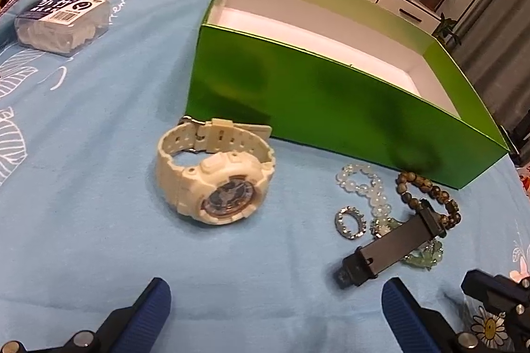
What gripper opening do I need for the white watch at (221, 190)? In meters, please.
That'd be about 0.059 m.
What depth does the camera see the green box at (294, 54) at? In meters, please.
Roughly 0.143 m.
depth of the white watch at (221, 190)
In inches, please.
Around 5.4 in.
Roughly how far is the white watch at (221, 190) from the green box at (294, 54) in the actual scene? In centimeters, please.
Around 8.3 cm, point to point.
